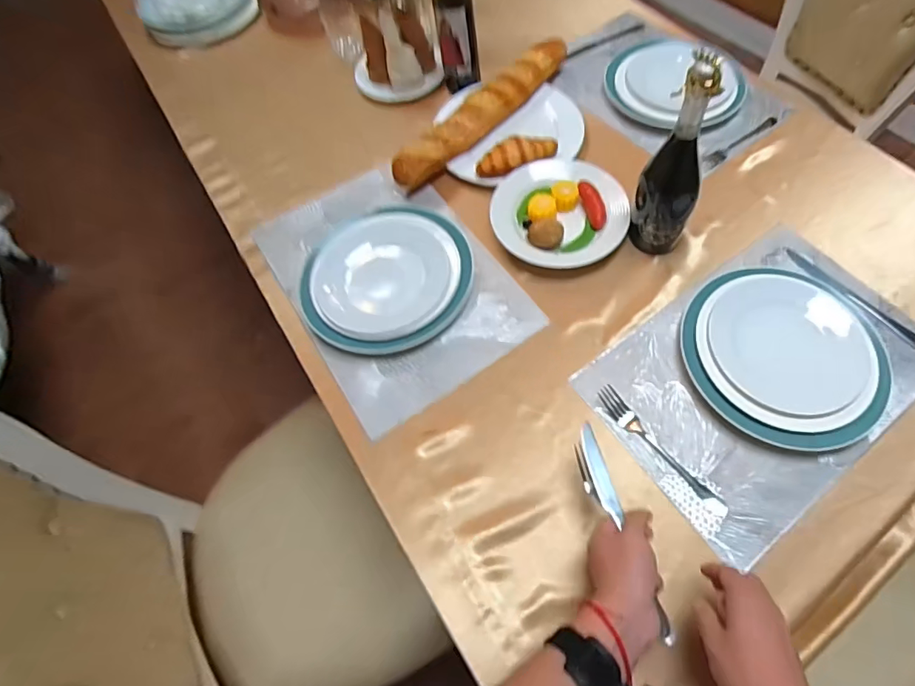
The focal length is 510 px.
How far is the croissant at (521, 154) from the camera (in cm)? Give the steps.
Edge pixels: (475, 172), (556, 140)
Actual size ≈ 15.2 cm
Size in the image = sqrt((556 - 475)^2 + (172 - 140)^2) = 87 px
Depth = focal length * actual size / size in the image = 510 * 15.2 / 87 = 89.1 cm
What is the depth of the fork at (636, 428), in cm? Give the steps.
Edge pixels: (602, 386), (724, 511)
Actual size ≈ 22.2 cm
Size in the image = sqrt((724 - 602)^2 + (511 - 386)^2) = 175 px
Depth = focal length * actual size / size in the image = 510 * 22.2 / 175 = 64.7 cm
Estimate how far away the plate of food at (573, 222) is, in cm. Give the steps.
Edge pixels: (489, 214), (630, 214)
Actual size ≈ 23.3 cm
Size in the image = 630 - 489 = 141 px
Depth = focal length * actual size / size in the image = 510 * 23.3 / 141 = 84.3 cm
